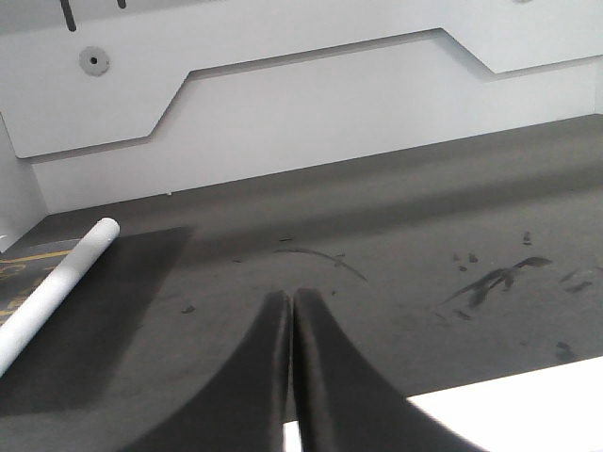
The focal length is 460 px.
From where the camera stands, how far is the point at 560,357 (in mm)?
359

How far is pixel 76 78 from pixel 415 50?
2.178 ft

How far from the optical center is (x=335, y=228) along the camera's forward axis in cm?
66.7

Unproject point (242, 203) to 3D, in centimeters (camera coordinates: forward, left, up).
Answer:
(84.5, 8.7, 0.6)

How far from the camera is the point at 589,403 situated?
29.5 cm

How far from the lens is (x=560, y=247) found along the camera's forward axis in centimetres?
51.5

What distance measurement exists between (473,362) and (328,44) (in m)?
0.704

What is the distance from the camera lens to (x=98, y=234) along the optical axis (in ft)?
2.279

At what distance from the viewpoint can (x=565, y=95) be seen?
1027 millimetres

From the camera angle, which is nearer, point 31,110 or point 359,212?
point 359,212

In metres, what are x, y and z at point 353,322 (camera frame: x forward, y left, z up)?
(0.444, -0.060, -0.110)

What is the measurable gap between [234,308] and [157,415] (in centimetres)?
15.2

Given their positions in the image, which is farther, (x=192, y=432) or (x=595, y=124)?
(x=595, y=124)

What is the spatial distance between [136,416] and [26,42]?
0.754 meters

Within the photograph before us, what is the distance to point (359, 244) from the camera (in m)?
0.606

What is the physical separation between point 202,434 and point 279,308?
0.045 meters

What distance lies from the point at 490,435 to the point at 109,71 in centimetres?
85.2

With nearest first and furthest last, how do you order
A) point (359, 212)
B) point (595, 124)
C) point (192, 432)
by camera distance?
point (192, 432) → point (359, 212) → point (595, 124)

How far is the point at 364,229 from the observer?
647 millimetres

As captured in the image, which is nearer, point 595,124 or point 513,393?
point 513,393

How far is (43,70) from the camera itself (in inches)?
34.19

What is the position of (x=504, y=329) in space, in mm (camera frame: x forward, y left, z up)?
(400, -182, -104)

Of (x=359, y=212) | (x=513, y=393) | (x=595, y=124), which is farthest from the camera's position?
(x=595, y=124)
